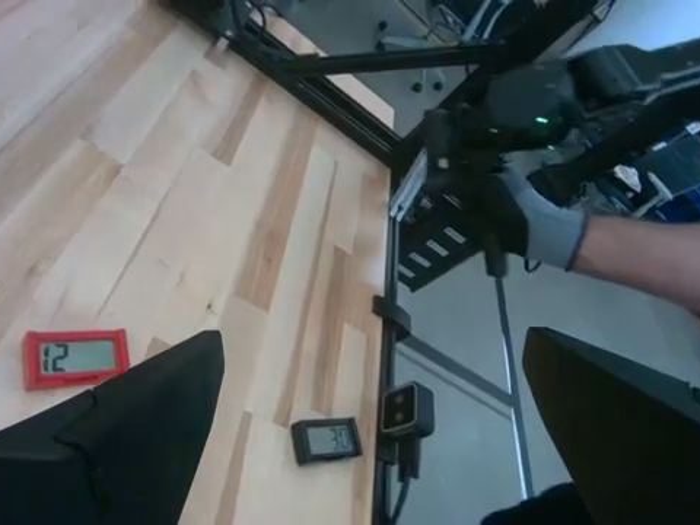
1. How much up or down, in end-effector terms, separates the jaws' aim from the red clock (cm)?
Down by 11.0 cm
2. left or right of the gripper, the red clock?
Left
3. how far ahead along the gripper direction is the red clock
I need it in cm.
18.0 cm
